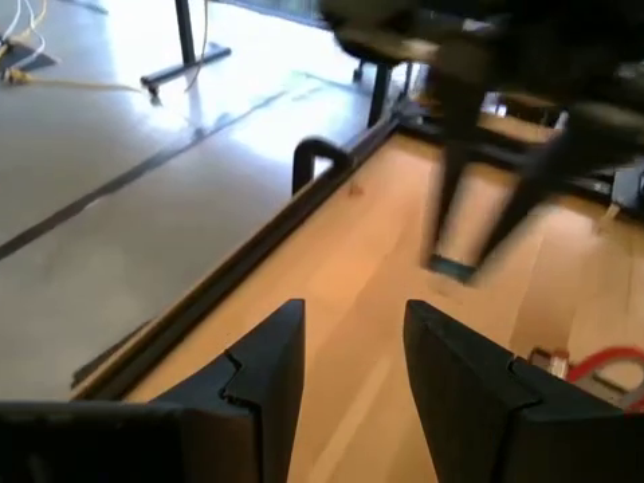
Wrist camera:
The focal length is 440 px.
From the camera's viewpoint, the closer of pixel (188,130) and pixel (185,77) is pixel (188,130).
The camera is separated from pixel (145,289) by 148 centimeters.
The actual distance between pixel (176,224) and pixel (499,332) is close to 154 centimeters.
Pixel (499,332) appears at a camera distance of 40 centimeters.
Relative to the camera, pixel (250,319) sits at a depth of 39 centimeters.
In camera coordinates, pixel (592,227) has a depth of 53 centimeters.
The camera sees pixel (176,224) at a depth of 174 centimeters.
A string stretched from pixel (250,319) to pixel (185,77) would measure 276 centimeters.
